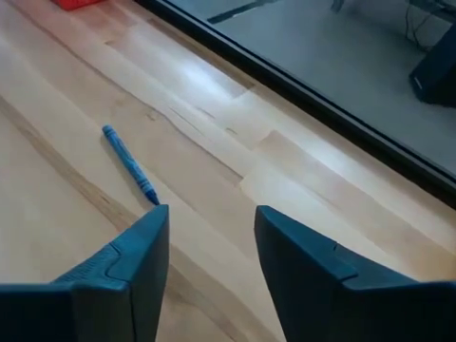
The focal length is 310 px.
Question: Along the approach vector, what's the offset from the TCP to the blue crayon near [129, 170] (m)? No need to be exact. Tell me briefly.
Answer: 0.15 m forward.

Question: Operator question: is the blue crayon near [129, 170] on the right of the gripper? True or false?
Answer: False.

